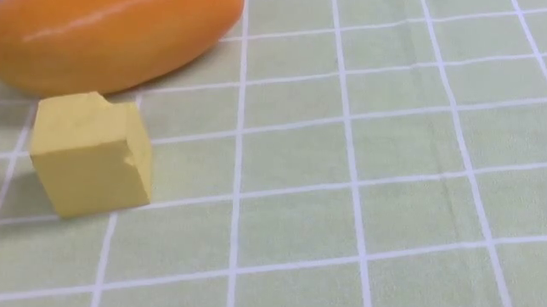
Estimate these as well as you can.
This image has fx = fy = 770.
If the yellow foam cube at pixel (91, 148) were pushed a little toward the right edge of the frame, would it get farther from the centre?
Answer: no
Taking x to grow rightward, would the offset dx = x_centre - x_object for the glossy orange mango be positive or negative?
Answer: positive
In an unaltered print of this photo, which half, right or left, should you tell a friend to check for the yellow foam cube at pixel (91, 148)?
Answer: left
